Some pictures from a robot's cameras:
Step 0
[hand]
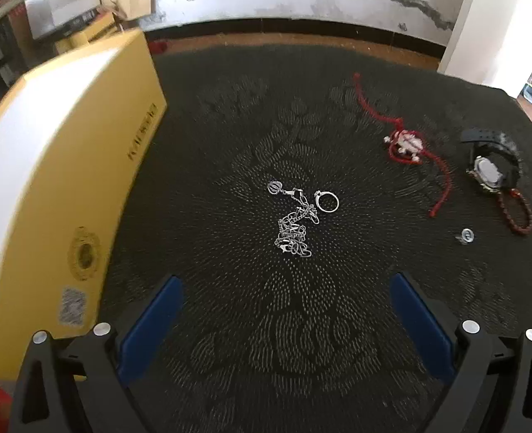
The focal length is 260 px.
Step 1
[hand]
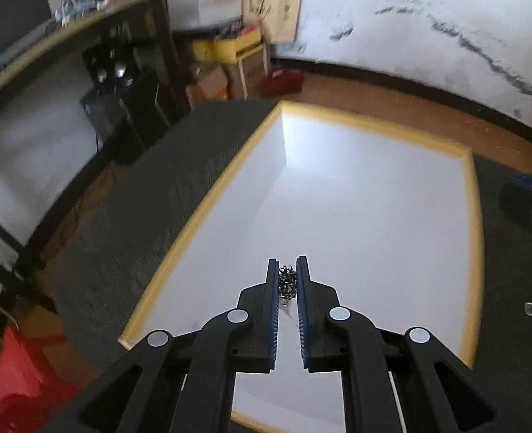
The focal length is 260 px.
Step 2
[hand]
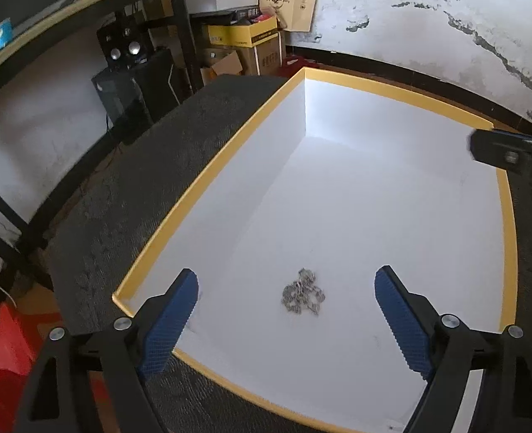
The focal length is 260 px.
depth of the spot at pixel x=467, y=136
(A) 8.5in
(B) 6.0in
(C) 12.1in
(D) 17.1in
(A) 8.5in
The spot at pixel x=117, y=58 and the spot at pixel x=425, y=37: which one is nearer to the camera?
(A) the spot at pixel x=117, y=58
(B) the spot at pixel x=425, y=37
(A) the spot at pixel x=117, y=58
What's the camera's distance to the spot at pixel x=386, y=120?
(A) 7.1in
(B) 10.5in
(B) 10.5in
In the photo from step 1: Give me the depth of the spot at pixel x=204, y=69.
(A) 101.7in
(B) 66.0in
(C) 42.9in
(C) 42.9in
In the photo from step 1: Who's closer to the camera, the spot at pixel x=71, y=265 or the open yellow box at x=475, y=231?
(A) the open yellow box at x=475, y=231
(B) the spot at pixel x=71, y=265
(A) the open yellow box at x=475, y=231
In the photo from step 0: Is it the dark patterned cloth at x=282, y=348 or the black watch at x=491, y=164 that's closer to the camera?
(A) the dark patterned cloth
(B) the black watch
(A) the dark patterned cloth
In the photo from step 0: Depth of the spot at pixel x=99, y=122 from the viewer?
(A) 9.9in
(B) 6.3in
(B) 6.3in
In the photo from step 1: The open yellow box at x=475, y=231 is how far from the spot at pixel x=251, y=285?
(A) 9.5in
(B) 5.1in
(A) 9.5in
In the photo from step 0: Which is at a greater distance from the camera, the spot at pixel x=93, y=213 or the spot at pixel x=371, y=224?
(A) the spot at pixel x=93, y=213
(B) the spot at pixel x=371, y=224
(B) the spot at pixel x=371, y=224
